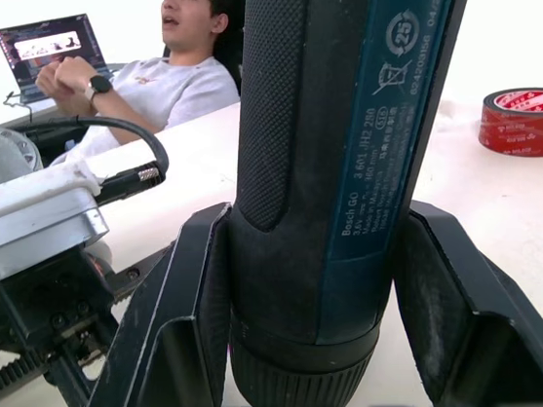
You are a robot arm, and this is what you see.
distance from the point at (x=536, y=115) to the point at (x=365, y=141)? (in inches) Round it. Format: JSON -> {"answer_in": 17}
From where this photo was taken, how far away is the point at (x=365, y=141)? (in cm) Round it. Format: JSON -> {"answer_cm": 6}
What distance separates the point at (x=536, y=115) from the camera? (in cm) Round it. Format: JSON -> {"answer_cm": 39}
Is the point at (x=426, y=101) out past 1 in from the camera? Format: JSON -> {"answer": true}
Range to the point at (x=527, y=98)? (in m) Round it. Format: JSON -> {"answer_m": 0.45}
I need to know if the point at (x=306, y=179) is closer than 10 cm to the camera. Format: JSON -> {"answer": true}
